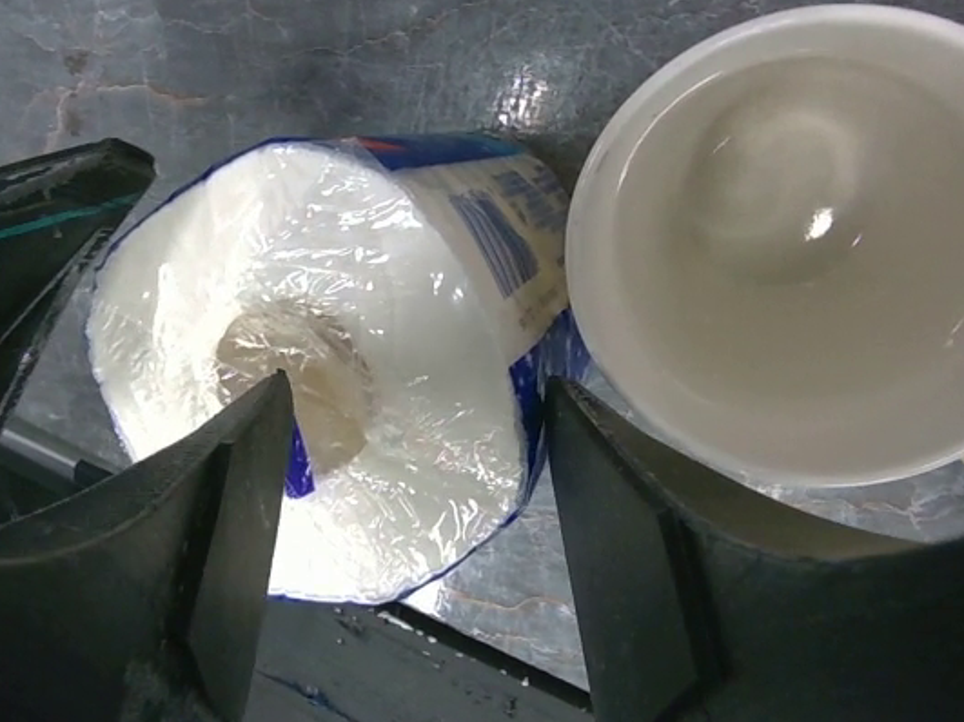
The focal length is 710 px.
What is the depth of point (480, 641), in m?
0.29
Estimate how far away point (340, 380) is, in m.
0.15
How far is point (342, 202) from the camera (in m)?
0.14
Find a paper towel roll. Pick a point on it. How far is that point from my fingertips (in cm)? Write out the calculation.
Where the fingertips would meet: at (417, 395), depth ≈ 14.9 cm
Paper towel roll: at (396, 285), depth ≈ 13.8 cm
Forward = object depth - fingertip depth = 13.8 - 14.9 = -1.1 cm
Right of the fingertips ≈ -0.4 cm
Down from the fingertips ≈ -2.3 cm
Distance = sqrt(forward^2 + right^2 + down^2) = sqrt((-1.1)^2 + (-0.4)^2 + (-2.3)^2) = 2.6 cm
